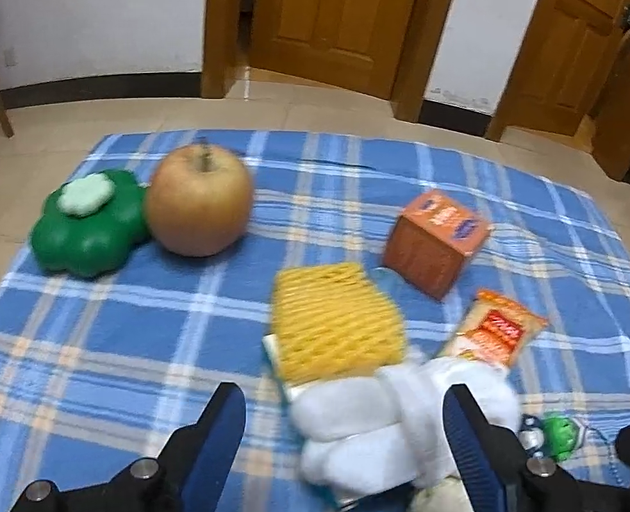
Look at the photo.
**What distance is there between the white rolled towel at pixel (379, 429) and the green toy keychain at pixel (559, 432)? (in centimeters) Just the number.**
11.2

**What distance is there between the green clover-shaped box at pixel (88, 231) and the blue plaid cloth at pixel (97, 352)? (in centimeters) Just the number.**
7.6

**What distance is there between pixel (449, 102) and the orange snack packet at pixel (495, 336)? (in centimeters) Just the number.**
169.9

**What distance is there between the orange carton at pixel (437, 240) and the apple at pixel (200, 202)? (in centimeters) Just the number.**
13.4

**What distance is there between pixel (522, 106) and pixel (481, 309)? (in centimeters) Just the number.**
214.2

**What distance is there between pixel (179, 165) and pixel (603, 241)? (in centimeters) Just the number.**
38.6

